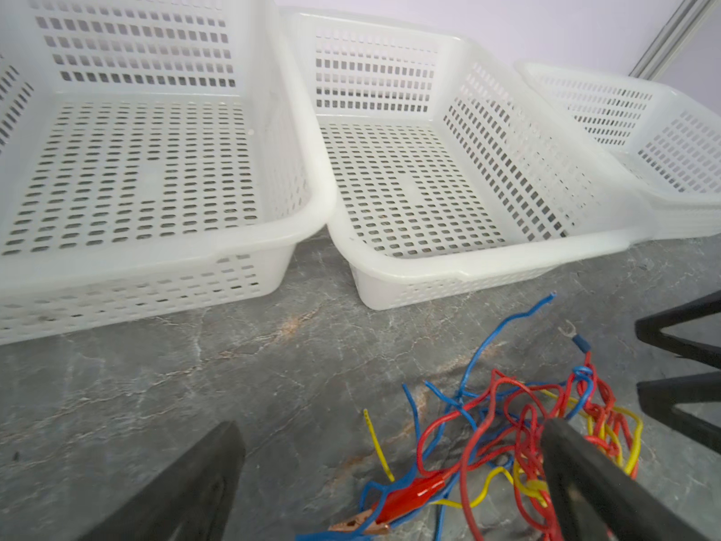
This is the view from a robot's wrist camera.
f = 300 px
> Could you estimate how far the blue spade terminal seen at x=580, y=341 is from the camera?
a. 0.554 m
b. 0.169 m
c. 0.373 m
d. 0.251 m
d
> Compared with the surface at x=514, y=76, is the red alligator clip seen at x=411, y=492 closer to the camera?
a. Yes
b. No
a
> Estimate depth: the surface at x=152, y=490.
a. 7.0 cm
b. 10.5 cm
a
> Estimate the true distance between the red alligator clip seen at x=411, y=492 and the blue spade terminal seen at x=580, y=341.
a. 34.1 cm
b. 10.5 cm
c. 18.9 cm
c
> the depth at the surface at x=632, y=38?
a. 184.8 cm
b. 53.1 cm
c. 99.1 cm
b
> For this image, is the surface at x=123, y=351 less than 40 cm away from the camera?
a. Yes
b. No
a
